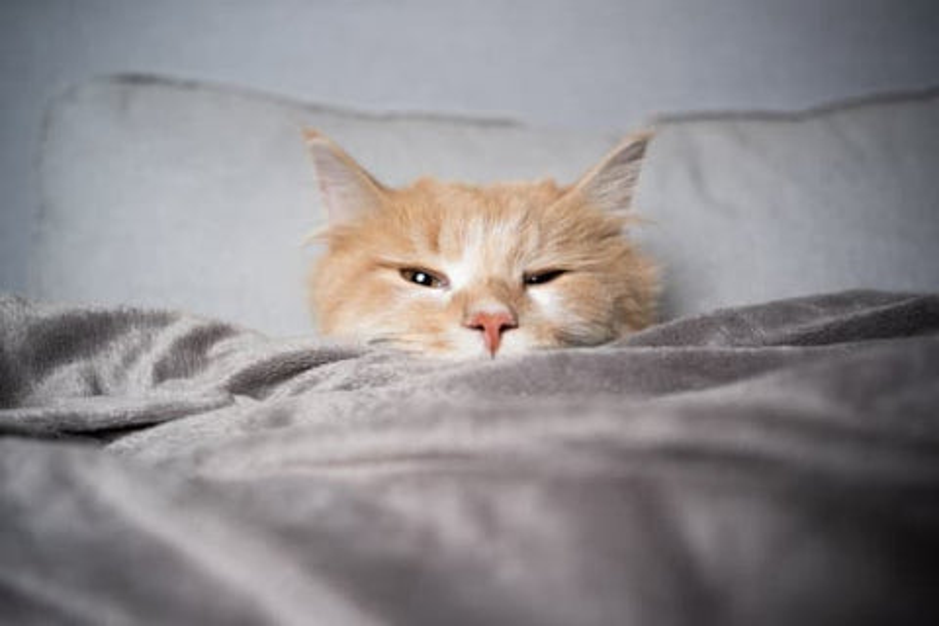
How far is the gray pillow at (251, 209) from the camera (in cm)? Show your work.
Edges: (51, 110), (579, 172)
Physical size ≈ 19.4 cm
Size in pixels = √((579 - 51)² + (172 - 110)²) = 532 px
Focal length ≈ 1200 px
Depth = focal length · physical size / size in pixels = 1200 · 19.4 / 532 = 43.8 cm
